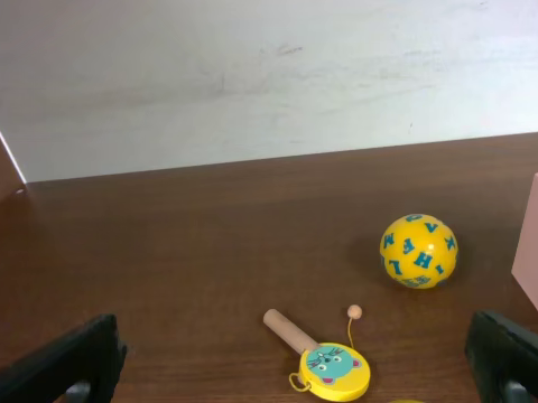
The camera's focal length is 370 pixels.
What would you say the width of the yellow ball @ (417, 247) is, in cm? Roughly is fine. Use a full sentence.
A grasp on the yellow ball @ (417, 247) requires a jaw opening of about 7 cm.
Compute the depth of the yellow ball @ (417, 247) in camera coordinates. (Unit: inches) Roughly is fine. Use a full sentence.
The yellow ball @ (417, 247) sits 12 in from the camera.
